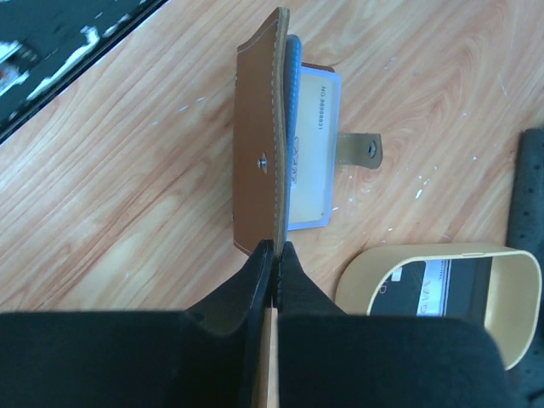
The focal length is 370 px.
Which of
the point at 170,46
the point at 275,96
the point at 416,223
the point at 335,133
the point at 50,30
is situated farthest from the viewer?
the point at 416,223

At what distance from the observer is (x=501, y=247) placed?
291mm

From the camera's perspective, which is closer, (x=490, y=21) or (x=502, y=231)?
(x=490, y=21)

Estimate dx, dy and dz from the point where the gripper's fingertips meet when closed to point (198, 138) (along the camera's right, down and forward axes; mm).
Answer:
(-43, -56, 60)

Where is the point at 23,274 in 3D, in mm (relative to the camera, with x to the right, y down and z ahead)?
(-121, 34, 184)

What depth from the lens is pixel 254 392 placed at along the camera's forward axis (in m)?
0.067

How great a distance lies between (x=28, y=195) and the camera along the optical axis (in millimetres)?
180

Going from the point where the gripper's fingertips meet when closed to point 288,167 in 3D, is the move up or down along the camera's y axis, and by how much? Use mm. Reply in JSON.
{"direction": "up", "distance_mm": 32}

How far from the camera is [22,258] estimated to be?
18.3cm

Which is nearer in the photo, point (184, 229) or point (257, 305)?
point (257, 305)

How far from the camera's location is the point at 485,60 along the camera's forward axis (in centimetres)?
29.8

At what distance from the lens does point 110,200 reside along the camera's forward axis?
0.642 ft

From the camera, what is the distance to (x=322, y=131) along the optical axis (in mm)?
220

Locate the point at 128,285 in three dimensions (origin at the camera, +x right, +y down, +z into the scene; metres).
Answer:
(-0.078, 0.045, 0.205)

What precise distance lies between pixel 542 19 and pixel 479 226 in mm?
200

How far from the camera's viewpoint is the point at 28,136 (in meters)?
0.177

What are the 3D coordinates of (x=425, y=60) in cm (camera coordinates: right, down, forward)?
(11.7, -10.9, 27.0)

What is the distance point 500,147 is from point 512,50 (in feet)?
0.281

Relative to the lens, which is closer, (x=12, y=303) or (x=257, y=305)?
(x=257, y=305)

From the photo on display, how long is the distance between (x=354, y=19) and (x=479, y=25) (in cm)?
12.7

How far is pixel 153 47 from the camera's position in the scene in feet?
0.636

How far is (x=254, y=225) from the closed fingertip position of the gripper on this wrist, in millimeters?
18

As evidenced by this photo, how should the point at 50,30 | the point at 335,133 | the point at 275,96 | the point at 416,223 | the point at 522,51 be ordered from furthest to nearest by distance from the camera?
the point at 522,51 > the point at 416,223 > the point at 335,133 > the point at 50,30 > the point at 275,96

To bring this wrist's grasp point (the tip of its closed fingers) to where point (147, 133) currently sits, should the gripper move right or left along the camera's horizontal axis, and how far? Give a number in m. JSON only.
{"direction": "left", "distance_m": 0.068}

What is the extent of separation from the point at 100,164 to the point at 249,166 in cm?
8.3

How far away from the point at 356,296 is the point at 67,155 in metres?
0.183

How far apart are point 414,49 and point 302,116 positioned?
122 mm
